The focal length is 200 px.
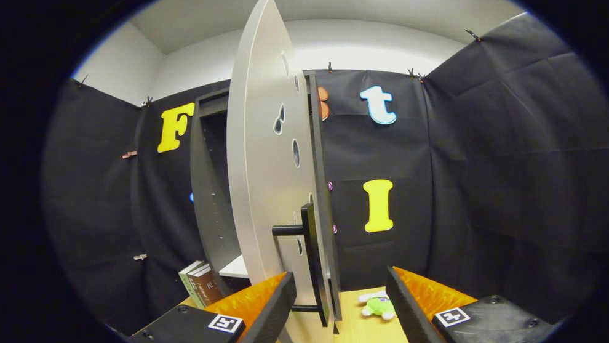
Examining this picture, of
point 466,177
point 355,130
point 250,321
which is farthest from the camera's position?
point 355,130

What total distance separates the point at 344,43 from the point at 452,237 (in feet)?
4.95

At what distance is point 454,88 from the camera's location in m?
0.72

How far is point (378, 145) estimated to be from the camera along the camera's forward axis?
0.99 meters

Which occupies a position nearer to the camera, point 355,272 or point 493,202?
point 493,202

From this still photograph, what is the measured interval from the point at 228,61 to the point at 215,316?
144.1 centimetres

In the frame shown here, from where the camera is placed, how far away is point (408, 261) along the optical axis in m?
0.94

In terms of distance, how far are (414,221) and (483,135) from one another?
64.2 cm

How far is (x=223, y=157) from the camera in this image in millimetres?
714

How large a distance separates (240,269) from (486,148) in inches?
42.36

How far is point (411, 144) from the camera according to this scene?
3.210ft

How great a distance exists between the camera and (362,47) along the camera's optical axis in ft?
3.49

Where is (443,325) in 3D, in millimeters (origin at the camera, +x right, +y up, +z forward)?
(56, -75, 45)

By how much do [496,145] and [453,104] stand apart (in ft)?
1.17

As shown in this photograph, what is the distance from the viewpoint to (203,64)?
3.564 ft

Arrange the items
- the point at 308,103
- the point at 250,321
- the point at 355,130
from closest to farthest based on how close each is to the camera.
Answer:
1. the point at 250,321
2. the point at 308,103
3. the point at 355,130

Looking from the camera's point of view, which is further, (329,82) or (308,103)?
(329,82)

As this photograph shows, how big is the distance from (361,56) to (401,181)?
0.94 meters

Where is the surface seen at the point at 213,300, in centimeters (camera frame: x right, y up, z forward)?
(-38.8, -54.8, 57.2)

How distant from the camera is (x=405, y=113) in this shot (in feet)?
3.25

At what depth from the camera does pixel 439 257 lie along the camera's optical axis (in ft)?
2.81

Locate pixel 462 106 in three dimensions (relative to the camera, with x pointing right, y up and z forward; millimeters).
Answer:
(724, 386, 693)
